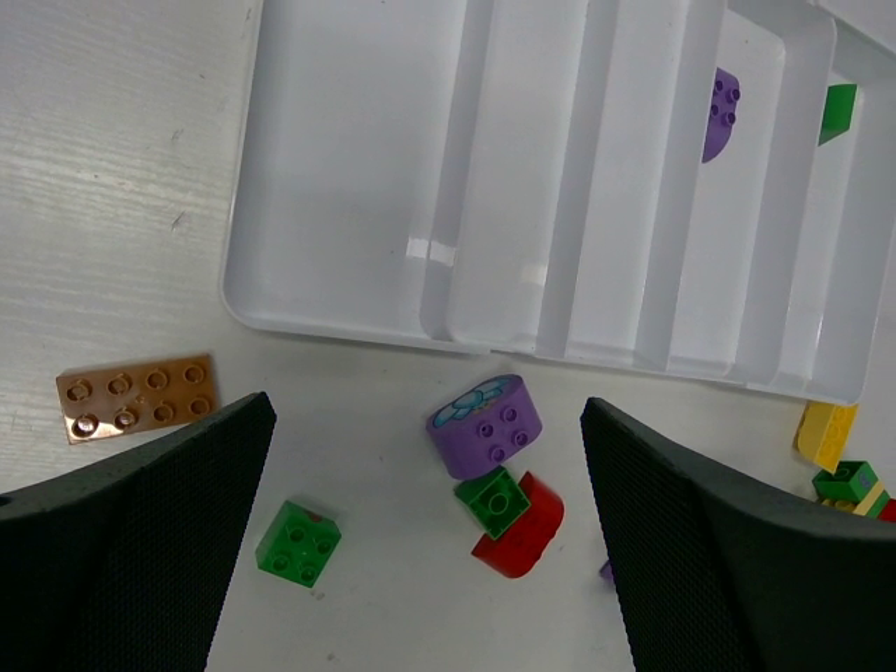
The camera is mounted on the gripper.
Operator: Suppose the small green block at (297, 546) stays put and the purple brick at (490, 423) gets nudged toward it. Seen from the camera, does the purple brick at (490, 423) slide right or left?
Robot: left
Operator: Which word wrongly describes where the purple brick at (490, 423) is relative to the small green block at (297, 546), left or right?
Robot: left
